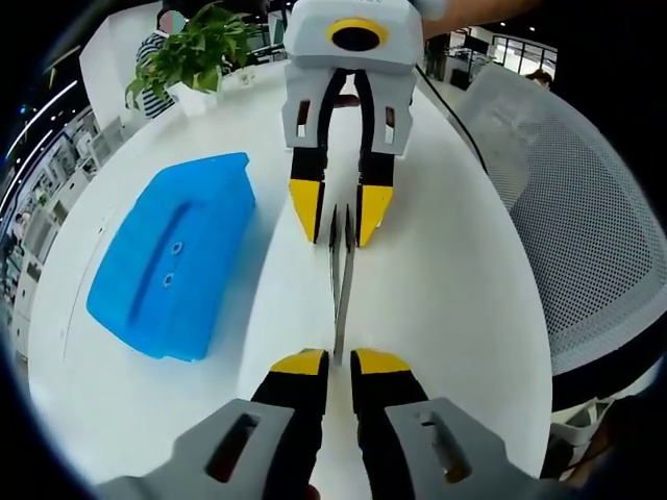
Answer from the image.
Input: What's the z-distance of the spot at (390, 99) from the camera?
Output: Maybe 114mm.
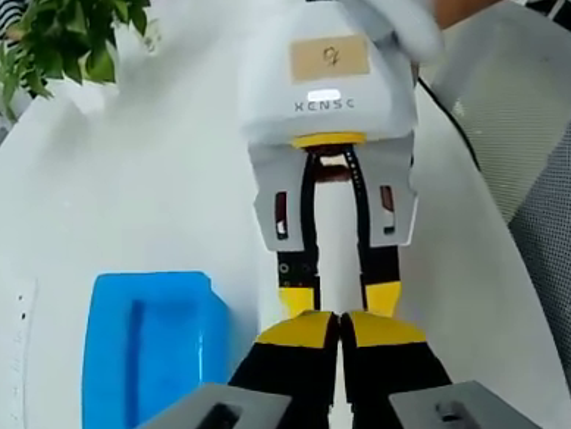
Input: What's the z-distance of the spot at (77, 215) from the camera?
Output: Maybe 380mm.
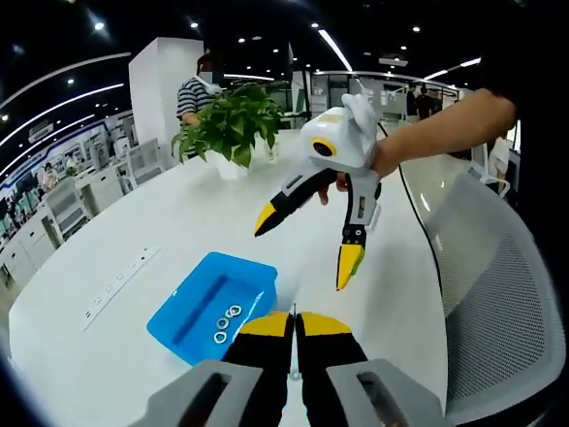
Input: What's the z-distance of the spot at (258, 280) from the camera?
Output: Maybe 295mm.
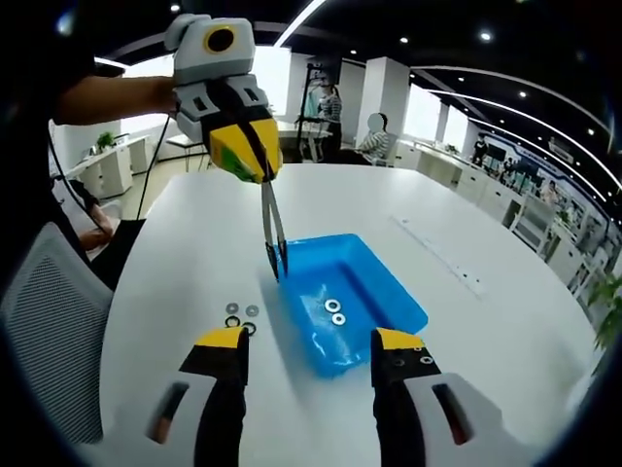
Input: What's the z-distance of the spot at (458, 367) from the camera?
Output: Maybe 168mm.
